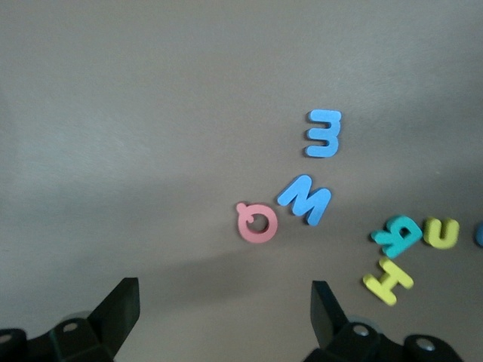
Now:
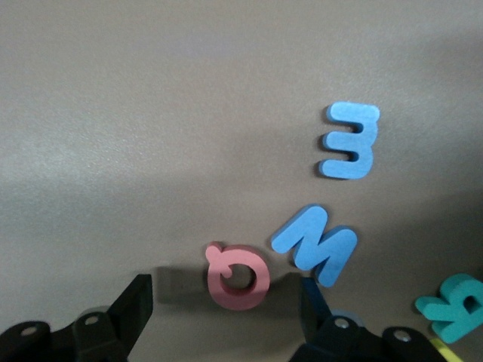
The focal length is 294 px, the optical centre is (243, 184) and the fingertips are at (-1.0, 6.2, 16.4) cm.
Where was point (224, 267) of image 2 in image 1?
[248, 216]
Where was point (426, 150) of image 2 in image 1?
[372, 136]
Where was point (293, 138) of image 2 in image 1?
[287, 133]
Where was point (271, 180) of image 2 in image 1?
[275, 160]
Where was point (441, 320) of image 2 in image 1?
[386, 243]
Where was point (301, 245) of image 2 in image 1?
[296, 200]
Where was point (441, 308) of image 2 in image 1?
[386, 236]
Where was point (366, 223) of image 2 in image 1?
[337, 184]
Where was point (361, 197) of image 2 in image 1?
[333, 168]
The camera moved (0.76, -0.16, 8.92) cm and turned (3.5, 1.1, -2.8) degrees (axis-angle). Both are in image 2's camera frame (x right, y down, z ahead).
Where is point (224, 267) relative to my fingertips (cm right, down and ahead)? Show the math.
Same point in image 1: (248, 216)
Lens distortion: small
Corrected for the turn = (248, 216) rotated by (-3.5, -1.1, 2.8) degrees = (240, 234)
Parallax in y = 234 - 267 = -33 px
Pixels from centre = 234 - 184 = 50 px
Depth = (focal length · move down - pixels from centre · move ahead) / parallax = (294 · (-0.16) - 50 · 8.92) / (-33) = (-47.04 - 446) / (-33) = -493.04 / (-33) = 14.9 cm
Right of the camera = (x - centre x) · depth / focal length = (224 - 243) · 14.9 / 294 = -1.0 cm
Down from the camera = (y - centre y) · depth / focal length = (267 - 184) · 14.9 / 294 = 4.2 cm
From the fingertips = (right, down, depth) - fingertips = (-1.0, 4.2, 14.9) - (-1.0, 6.2, 16.4) = (0.0, -2.0, -1.5) cm
Between the fingers? no
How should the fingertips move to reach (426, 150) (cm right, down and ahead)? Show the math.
Same point in image 1: (372, 136)
Lens distortion: small
Corrected for the turn = (372, 136) rotated by (-3.5, -1.1, 2.8) degrees = (366, 161)
Parallax in x = 366 - 426 = -60 px
Pixels from centre = 366 - 243 = 123 px
Depth = (focal length · move right - pixels from centre · move ahead) / parallax = (294 · 0.76 - 123 · 8.92) / (-60) = (223.44 - 1097.16) / (-60) = -873.72 / (-60) = 14.6 cm
Right of the camera = (x - centre x) · depth / focal length = (426 - 243) · 14.6 / 294 = 9.1 cm
Down from the camera = (y - centre y) · depth / focal length = (150 - 184) · 14.6 / 294 = -1.7 cm
From the fingertips = (right, down, depth) - fingertips = (9.1, -1.7, 14.6) - (-1.0, 6.2, 16.4) = (10.1, -7.9, -1.8) cm
Between the fingers? no
